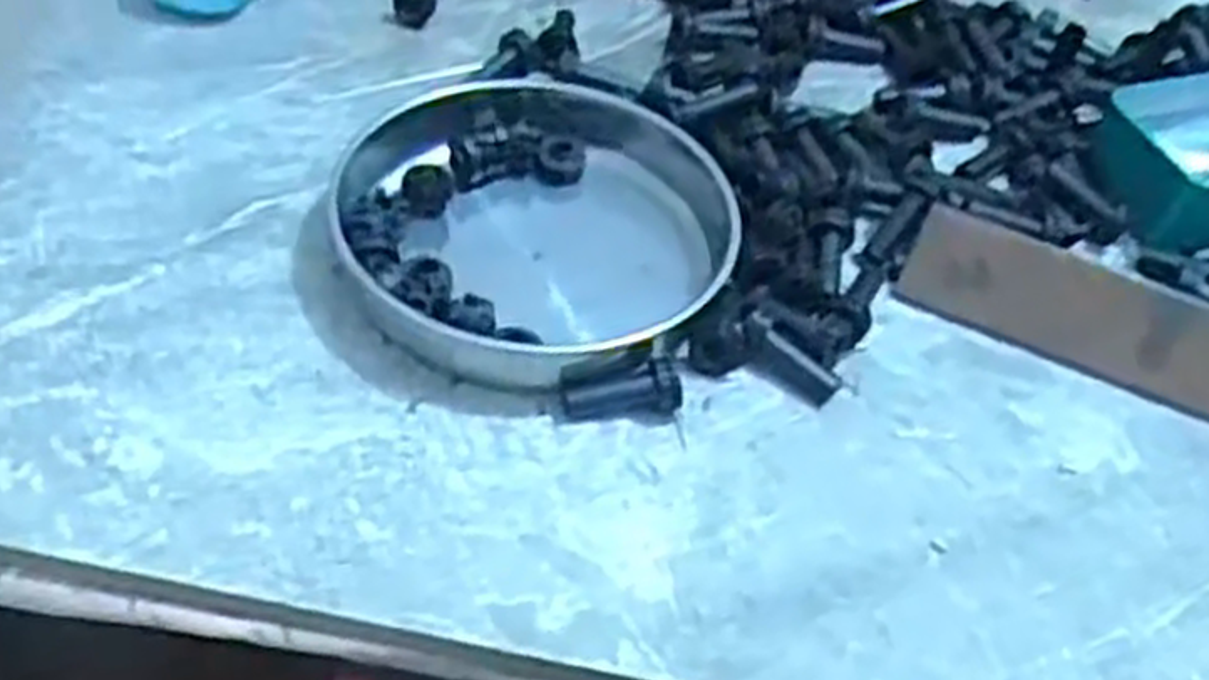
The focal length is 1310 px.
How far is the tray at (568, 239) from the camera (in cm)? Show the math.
Endpoints: (328, 234), (743, 234)
Physical size ≈ 15.1 cm
Size in pixels = 743 - 328 = 415 px
Depth = focal length × physical size / size in pixels = 1310 × 15.1 / 415 = 47.7 cm
